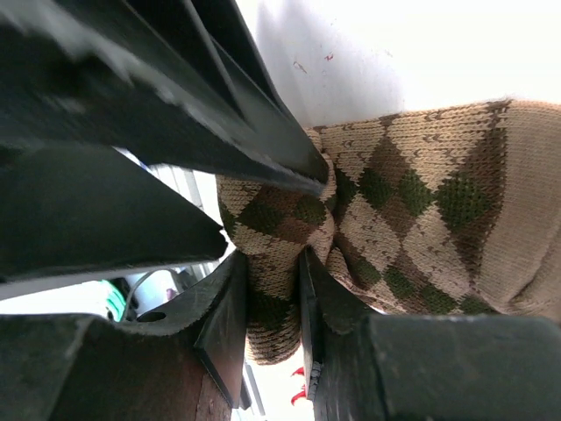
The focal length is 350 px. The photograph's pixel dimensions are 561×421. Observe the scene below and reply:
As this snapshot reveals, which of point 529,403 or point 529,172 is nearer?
point 529,403

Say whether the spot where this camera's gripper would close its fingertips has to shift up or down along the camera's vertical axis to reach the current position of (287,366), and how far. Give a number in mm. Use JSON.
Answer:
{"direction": "down", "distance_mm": 108}

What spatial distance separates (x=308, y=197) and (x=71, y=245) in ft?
0.237

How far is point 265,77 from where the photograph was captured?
9.5 centimetres

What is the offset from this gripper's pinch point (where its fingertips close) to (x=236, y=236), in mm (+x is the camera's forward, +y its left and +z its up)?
(-25, 13, 9)

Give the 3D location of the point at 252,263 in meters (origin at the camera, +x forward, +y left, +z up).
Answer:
(0.126, 0.013, -0.020)

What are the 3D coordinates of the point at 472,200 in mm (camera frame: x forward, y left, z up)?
(90, -49, 2)

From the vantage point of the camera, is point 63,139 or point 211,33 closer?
point 63,139

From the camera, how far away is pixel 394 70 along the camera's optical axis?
0.101 meters

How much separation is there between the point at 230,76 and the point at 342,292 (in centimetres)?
6.3

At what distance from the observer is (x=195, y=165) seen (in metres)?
0.068

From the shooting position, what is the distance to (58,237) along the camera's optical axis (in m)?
0.091

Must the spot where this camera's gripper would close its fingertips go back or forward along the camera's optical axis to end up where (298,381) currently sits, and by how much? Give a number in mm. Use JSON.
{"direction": "forward", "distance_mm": 80}

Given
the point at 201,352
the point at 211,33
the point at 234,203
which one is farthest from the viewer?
the point at 234,203

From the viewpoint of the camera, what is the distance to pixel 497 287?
0.092 meters

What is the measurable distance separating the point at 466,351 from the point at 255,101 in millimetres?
77

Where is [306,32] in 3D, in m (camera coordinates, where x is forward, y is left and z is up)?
(0.117, -0.006, 0.060)

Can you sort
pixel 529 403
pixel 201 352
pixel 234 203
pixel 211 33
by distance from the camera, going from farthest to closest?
pixel 234 203
pixel 211 33
pixel 201 352
pixel 529 403

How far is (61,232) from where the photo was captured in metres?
0.092

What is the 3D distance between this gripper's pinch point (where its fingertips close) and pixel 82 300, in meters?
0.672

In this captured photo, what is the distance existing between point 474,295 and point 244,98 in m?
0.084

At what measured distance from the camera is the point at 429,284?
0.109 m

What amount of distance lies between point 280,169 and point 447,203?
0.048 meters

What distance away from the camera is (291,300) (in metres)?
0.130

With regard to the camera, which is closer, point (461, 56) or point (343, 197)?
point (461, 56)

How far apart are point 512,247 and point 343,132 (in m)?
0.063

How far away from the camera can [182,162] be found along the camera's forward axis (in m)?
0.065
